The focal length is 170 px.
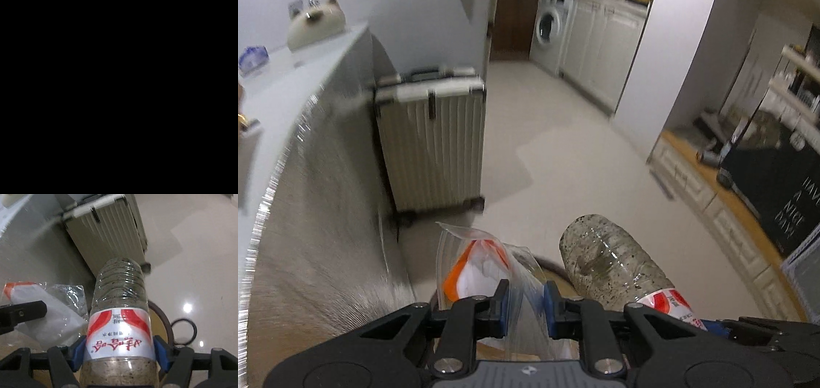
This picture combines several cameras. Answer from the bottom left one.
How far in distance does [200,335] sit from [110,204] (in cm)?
77.3

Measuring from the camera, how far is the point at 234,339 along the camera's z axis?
69.5cm

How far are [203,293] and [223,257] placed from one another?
34.6 centimetres

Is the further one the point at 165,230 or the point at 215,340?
the point at 165,230

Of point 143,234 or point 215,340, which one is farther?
point 143,234

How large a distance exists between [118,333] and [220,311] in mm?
888

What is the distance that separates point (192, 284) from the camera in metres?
0.967

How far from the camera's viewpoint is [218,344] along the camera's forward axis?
715 millimetres

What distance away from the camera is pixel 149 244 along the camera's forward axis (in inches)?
51.29

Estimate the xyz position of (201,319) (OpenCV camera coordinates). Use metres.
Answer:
(0.432, 0.146, 0.824)

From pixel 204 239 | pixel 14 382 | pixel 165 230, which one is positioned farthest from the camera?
pixel 165 230

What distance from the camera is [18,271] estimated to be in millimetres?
397

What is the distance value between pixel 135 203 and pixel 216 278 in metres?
0.684

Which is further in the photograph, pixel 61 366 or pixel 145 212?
pixel 145 212

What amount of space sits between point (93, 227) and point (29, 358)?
84.8cm

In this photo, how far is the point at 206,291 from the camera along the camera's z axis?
908 mm

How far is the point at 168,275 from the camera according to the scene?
1061 millimetres

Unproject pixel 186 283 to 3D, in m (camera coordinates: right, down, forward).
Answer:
(0.402, -0.048, 0.986)

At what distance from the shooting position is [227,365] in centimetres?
7.1

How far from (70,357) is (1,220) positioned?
63.4 centimetres

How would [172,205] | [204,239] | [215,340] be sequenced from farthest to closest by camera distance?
[172,205] > [204,239] > [215,340]

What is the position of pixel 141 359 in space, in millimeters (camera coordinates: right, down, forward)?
(14, 42, 99)

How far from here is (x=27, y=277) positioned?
0.427 m
